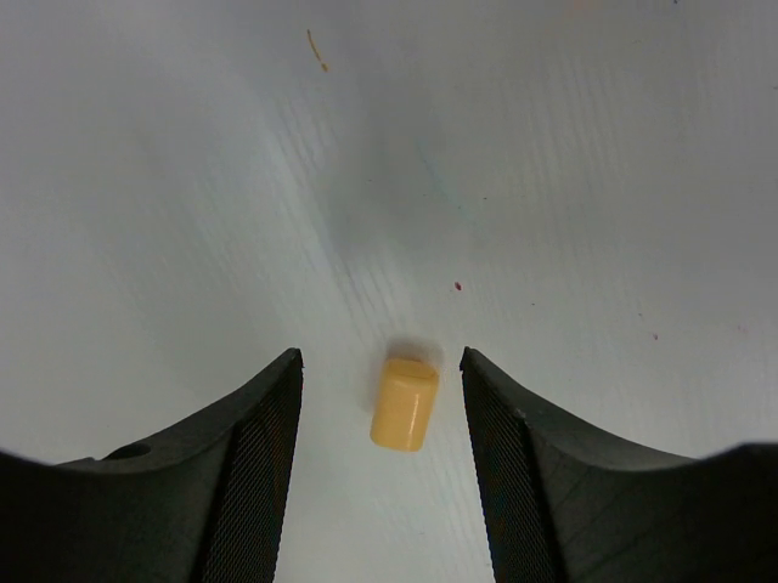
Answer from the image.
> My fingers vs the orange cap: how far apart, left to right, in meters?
right: 0.009m
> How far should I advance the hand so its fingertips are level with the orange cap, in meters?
0.011m
